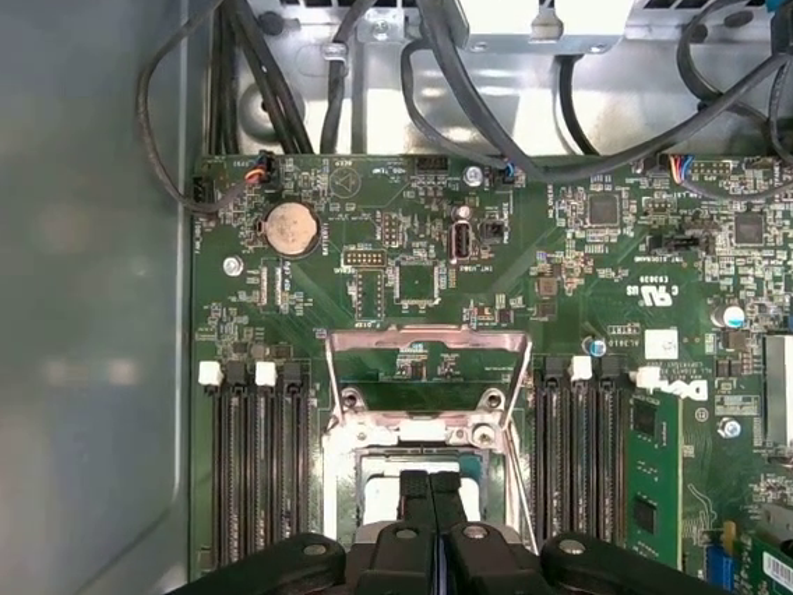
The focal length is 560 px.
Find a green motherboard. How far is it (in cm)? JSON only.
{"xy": [645, 289], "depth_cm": 21.7}
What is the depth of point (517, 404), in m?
0.215
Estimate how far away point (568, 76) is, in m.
0.225
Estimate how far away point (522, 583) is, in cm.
9.2
